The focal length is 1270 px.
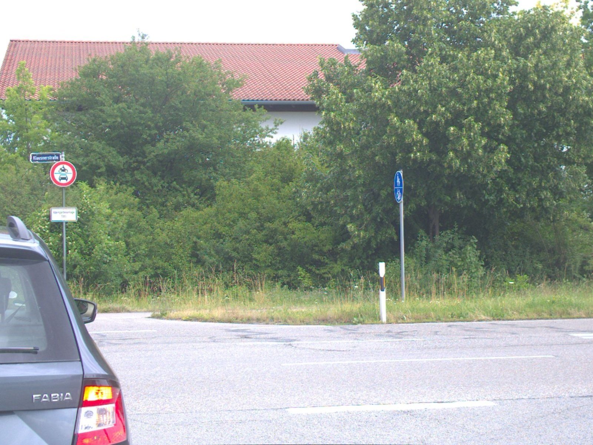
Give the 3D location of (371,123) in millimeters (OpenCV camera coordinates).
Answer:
(1811, -2368, 30461)

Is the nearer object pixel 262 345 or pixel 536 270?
pixel 262 345

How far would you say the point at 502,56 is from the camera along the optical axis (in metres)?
28.8

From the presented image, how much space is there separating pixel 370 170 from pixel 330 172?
3878 mm

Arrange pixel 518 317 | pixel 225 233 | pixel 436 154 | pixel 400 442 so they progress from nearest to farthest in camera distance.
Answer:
pixel 400 442 → pixel 518 317 → pixel 436 154 → pixel 225 233

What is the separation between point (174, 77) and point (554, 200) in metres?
11.5

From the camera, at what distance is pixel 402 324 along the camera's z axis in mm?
20907

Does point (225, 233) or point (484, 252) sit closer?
point (484, 252)

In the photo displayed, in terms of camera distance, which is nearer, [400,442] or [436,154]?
[400,442]

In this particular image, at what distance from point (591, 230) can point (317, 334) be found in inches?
699

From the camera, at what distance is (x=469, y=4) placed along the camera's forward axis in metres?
31.1

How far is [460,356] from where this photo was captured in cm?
1461

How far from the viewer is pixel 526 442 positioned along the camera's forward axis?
8411 millimetres

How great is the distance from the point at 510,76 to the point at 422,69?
2.73 meters

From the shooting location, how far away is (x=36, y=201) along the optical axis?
34.1 meters

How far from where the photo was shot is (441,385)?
11.6m

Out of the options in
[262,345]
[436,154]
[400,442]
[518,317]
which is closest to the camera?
[400,442]

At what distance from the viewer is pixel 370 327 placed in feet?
66.8

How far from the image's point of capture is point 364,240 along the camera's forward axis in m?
30.1

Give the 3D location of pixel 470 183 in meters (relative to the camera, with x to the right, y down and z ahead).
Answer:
(4.13, -0.92, 30.05)

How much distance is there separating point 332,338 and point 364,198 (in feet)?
39.7

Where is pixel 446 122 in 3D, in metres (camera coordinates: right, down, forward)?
(3.38, -2.25, 28.69)

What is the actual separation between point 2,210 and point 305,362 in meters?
21.0
